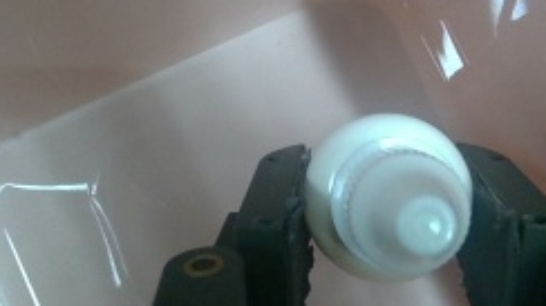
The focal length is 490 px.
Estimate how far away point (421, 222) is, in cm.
7.6
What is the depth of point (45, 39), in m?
0.11
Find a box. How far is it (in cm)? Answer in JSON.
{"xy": [144, 101], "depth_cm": 14.6}
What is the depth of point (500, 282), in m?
0.08
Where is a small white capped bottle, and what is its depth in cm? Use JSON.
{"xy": [392, 193], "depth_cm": 7.8}
